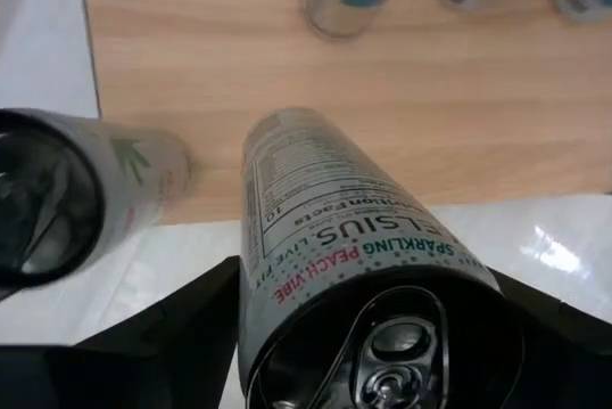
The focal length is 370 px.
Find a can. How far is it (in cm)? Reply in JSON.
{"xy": [373, 304], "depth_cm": 6.9}
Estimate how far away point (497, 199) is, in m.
0.297
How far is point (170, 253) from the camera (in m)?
0.320
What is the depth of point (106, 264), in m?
0.315
